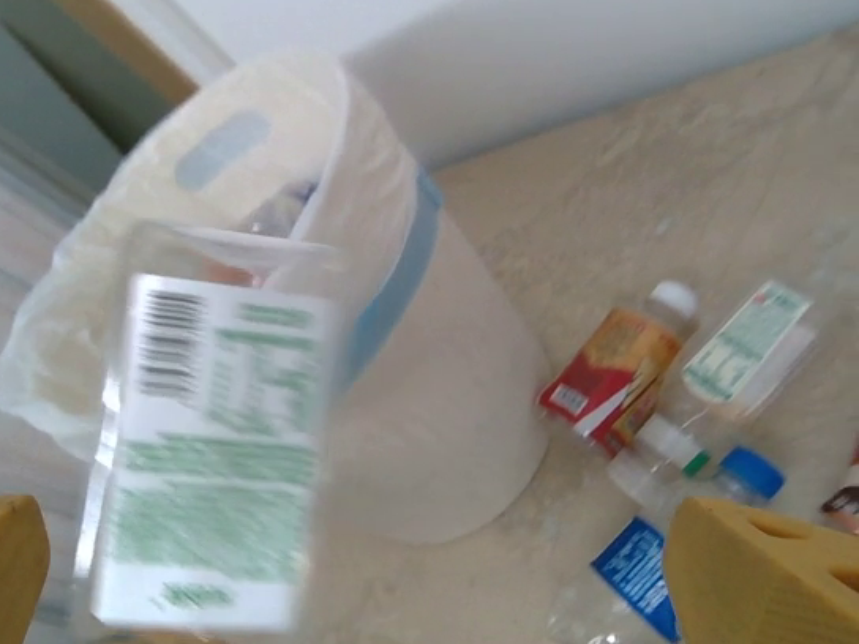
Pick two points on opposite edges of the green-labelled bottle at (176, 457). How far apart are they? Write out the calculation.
Physical span ≈ 5.8 cm
Edge pixels: (98, 447), (318, 475)
Span in the image = √((318 - 98)² + (475 - 447)²) = 222 px
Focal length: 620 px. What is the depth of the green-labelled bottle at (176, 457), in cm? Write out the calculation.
Distance = focal length × physical span / span in the image = 620 × 5.8 / 222 = 16.2 cm
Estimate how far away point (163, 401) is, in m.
0.16
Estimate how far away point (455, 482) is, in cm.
40.8
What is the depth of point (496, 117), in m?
0.66
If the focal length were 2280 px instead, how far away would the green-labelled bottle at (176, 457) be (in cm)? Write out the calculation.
Distance = focal length × physical span / span in the image = 2280 × 5.8 / 222 = 59.6 cm
